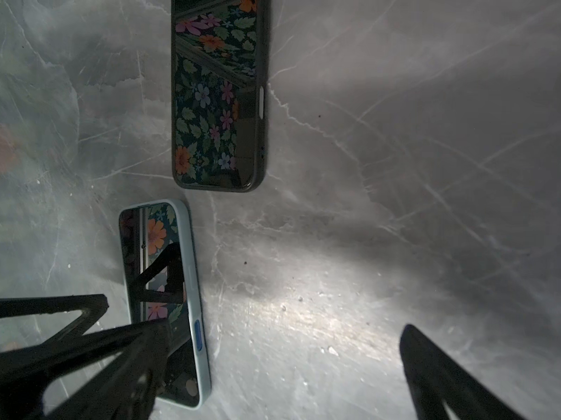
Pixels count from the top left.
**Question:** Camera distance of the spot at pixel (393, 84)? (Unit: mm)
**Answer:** About 120 mm from the camera.

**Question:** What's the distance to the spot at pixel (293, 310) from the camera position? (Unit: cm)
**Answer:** Maybe 15.1 cm.

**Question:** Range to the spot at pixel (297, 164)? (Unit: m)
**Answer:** 0.143 m.

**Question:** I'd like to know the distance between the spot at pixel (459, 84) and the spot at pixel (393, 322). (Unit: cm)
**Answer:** Close to 11.6 cm.

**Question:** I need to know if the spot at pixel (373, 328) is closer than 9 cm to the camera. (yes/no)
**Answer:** no

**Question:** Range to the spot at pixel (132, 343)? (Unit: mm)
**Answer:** Depth: 81 mm.

